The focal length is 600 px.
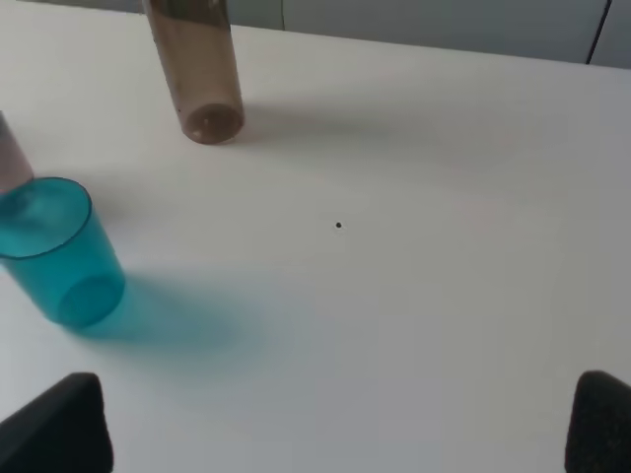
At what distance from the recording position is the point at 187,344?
1.392 ft

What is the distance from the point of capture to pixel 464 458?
1.211 feet

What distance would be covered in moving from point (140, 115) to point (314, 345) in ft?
1.00

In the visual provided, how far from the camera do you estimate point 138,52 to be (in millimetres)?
649

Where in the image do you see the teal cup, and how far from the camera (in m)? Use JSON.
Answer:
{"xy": [55, 252], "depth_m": 0.370}

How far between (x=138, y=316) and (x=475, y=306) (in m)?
0.24

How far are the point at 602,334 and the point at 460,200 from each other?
0.15 metres

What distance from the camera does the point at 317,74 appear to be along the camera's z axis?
623mm

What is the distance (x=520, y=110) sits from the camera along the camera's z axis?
1.910 feet

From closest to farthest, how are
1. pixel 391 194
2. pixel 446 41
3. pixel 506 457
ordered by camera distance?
pixel 506 457
pixel 391 194
pixel 446 41

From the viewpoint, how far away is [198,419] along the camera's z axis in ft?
1.28

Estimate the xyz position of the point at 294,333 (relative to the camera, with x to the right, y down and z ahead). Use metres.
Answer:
(-0.017, 0.068, 0.427)

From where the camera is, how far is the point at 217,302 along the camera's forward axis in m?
0.45

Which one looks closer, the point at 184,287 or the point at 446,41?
the point at 184,287

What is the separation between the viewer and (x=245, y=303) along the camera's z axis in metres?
0.44

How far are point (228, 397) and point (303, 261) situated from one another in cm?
12.1

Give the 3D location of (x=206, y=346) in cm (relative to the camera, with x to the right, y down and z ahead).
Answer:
(-7.8, 7.6, 42.2)

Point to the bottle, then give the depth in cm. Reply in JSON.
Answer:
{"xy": [199, 73], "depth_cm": 50.4}

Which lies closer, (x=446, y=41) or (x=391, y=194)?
(x=391, y=194)
